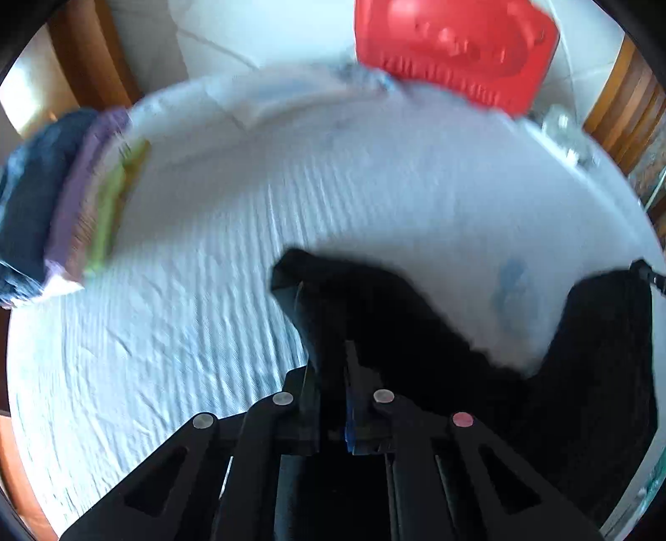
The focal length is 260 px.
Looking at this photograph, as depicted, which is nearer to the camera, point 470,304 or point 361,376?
point 361,376

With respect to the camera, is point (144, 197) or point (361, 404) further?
point (144, 197)

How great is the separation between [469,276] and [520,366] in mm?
85

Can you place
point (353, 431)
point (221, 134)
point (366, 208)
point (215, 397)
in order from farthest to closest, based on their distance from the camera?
point (221, 134) > point (366, 208) > point (215, 397) > point (353, 431)

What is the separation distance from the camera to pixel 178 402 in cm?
14.1

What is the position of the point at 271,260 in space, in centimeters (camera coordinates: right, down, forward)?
(-4.5, -0.7, 18.7)

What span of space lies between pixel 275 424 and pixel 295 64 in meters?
0.512

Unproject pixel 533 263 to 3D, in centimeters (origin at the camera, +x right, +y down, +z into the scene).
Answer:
(18.8, -0.9, 19.0)

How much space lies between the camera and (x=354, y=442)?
0.200ft

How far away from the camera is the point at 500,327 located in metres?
0.166

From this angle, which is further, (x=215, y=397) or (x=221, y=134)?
(x=221, y=134)

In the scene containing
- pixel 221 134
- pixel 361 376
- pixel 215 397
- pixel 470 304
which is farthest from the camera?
pixel 221 134

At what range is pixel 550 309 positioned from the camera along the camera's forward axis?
172 mm

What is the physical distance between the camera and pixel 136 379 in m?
0.145

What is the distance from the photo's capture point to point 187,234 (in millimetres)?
198

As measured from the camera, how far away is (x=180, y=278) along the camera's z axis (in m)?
0.180

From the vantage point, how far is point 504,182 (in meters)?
0.233

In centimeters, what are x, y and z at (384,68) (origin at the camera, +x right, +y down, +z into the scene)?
(7.6, -30.2, 29.3)

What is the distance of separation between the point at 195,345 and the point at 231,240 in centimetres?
8.6

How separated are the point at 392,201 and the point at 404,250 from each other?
0.158ft

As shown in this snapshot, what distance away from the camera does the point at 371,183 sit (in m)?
0.220

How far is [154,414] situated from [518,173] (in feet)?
1.446

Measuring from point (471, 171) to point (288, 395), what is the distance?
0.897ft
